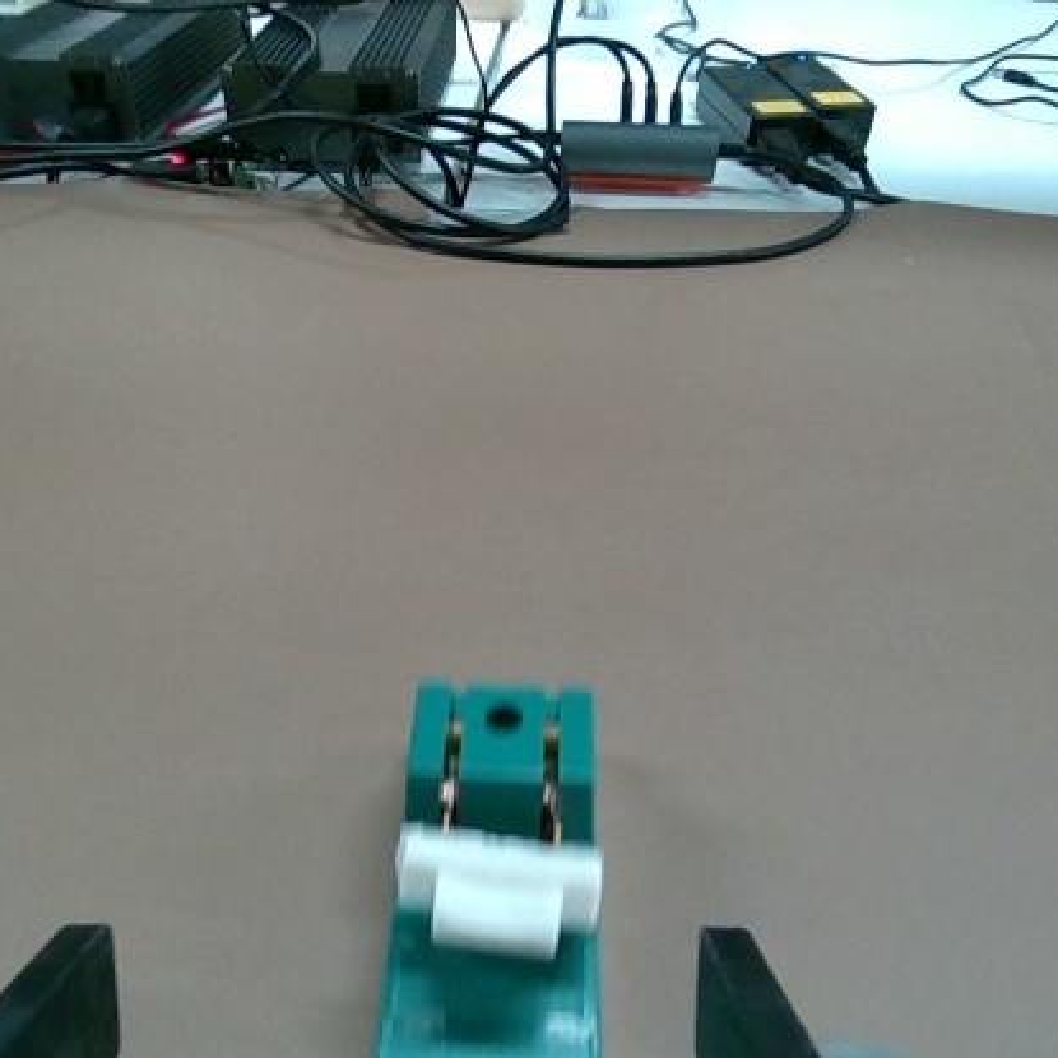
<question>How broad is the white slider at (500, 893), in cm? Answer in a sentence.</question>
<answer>The white slider at (500, 893) is roughly 2.2 centimeters across.</answer>
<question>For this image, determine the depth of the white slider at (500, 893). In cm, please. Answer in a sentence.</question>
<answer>The camera sees the white slider at (500, 893) at a depth of 18.1 centimeters.</answer>
